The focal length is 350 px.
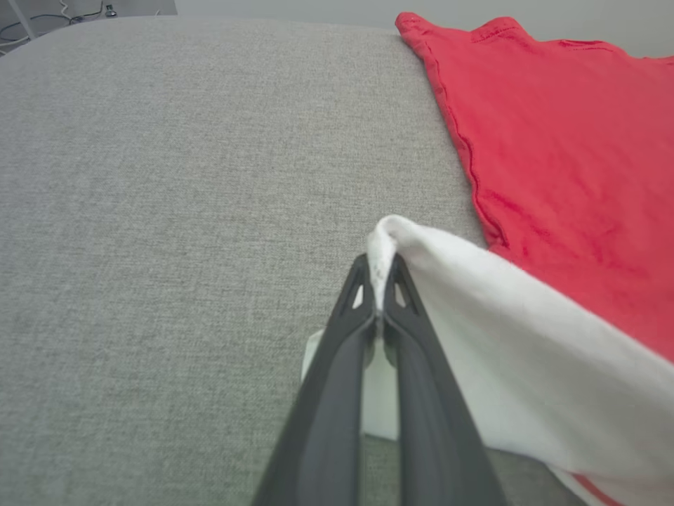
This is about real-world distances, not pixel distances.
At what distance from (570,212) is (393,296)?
13.5 centimetres

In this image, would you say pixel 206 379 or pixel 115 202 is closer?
pixel 206 379

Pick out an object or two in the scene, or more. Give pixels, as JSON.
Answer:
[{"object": "raised white short sleeve", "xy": [513, 330]}]

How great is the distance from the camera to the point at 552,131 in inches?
8.12

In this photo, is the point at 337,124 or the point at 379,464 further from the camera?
the point at 337,124

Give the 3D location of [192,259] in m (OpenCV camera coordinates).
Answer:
(-0.062, 0.003, 0.153)

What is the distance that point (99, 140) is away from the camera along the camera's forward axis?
19.9cm

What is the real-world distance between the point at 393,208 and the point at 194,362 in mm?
108

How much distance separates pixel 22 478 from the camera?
0.111 m

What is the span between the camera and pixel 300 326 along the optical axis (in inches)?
5.36

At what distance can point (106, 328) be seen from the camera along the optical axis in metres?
0.136

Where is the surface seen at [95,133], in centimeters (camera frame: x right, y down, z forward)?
(-14.0, -6.9, 20.3)

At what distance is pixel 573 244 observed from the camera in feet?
0.494

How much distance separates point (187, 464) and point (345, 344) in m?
0.080

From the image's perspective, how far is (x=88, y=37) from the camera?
11.89 inches

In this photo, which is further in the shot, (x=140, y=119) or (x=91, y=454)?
(x=140, y=119)

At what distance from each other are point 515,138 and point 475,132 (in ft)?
0.087

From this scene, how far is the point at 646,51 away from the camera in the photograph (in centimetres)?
50.9
